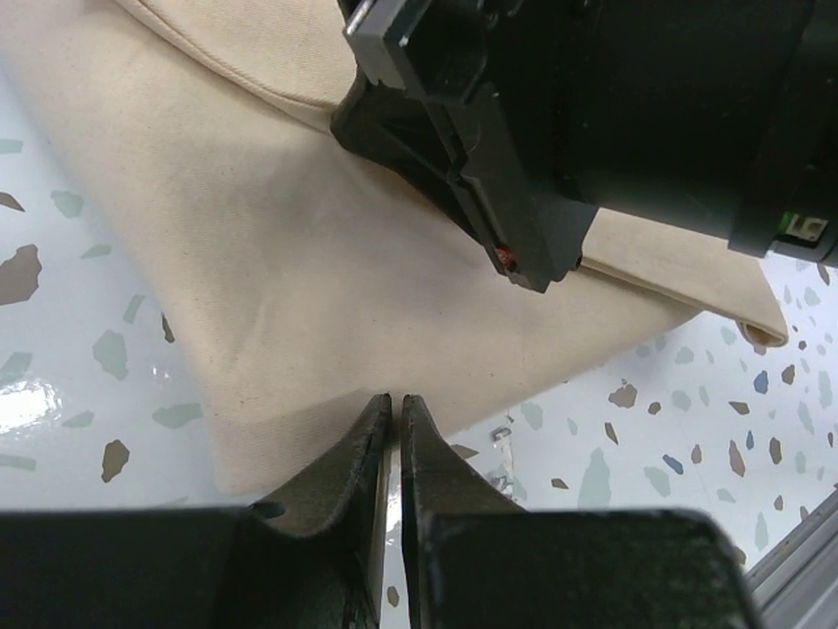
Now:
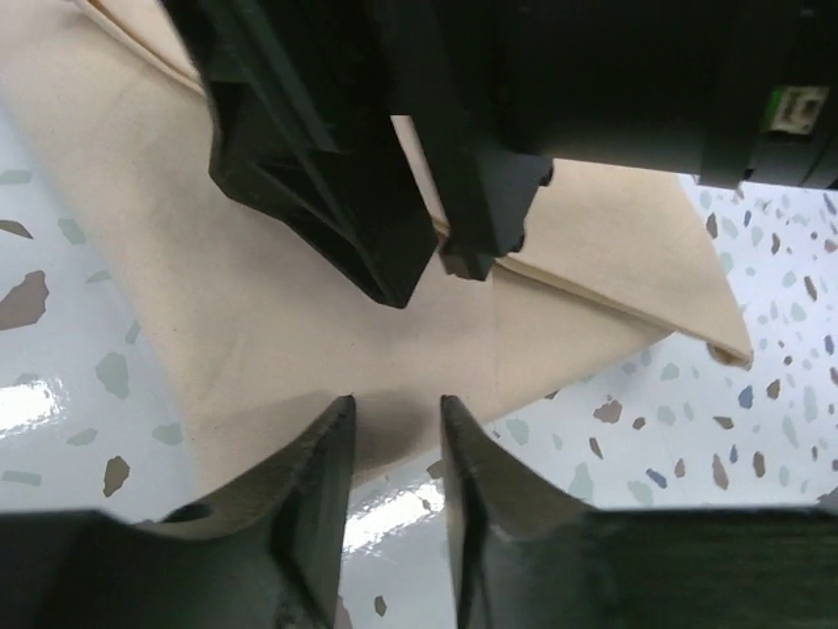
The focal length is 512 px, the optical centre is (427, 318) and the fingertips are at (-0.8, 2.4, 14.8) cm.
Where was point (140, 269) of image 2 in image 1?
[157, 237]
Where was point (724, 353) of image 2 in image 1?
[759, 332]
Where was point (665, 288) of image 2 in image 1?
[699, 269]
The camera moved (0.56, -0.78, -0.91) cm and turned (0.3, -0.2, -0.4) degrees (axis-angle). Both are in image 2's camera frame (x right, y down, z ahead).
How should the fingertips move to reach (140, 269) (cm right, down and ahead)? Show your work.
In image 1: (157, 237)
Lens distortion: small
With the camera's turn undone = (157, 237) rotated by (-0.3, 0.2, 0.4) degrees = (160, 238)
Shift in y = 238 - 269 = -31 px
Pixels from centre = 238 - 318 = -80 px
Depth = (focal length * move down - pixels from centre * move ahead) / shift = (512 * (-0.78) - (-80) * (-0.91)) / (-31) = (-399.36 - 72.8) / (-31) = -472.16 / (-31) = 15.2 cm
Right of the camera = (x - centre x) * depth / focal length = (140 - 427) * 15.2 / 512 = -8.5 cm
Down from the camera = (y - centre y) * depth / focal length = (269 - 318) * 15.2 / 512 = -1.5 cm
From the fingertips = (right, down, depth) - fingertips = (-8.5, -1.5, 15.2) - (-0.8, 2.4, 14.8) = (-7.7, -3.9, 0.4) cm
Would closing now pinch that exact spot? no
